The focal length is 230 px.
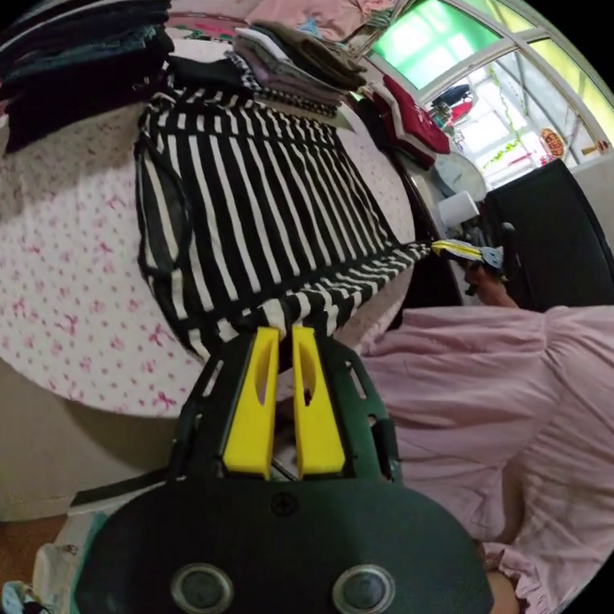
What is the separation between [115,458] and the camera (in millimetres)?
659

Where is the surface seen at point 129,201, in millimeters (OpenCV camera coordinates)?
(-270, -174, 263)

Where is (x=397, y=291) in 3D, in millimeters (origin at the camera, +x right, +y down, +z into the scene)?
(235, -43, 563)

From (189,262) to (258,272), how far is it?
0.109 meters

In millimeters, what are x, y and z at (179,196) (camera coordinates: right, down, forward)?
(-202, -184, 308)

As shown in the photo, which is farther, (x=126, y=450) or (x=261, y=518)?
(x=126, y=450)

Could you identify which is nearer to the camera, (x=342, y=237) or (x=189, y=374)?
(x=189, y=374)

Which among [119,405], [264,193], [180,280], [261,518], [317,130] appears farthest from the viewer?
[317,130]

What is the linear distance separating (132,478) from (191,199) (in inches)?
48.79

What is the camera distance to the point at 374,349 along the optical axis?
0.436 metres

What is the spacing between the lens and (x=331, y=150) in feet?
1.866

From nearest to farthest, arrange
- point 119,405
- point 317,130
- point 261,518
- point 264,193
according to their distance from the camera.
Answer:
point 261,518 < point 119,405 < point 264,193 < point 317,130

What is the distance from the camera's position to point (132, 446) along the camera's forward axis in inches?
28.37

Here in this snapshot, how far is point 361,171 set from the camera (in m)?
0.632

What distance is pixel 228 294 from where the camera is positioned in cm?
31.8

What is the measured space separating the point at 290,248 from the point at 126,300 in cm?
27.9

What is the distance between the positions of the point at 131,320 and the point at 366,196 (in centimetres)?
61.5

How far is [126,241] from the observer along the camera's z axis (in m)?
0.253

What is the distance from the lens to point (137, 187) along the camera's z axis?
10.78 inches

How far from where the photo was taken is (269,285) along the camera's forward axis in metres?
0.360

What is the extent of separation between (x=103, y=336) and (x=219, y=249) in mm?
210

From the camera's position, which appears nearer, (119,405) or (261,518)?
(261,518)

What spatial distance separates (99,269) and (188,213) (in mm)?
159
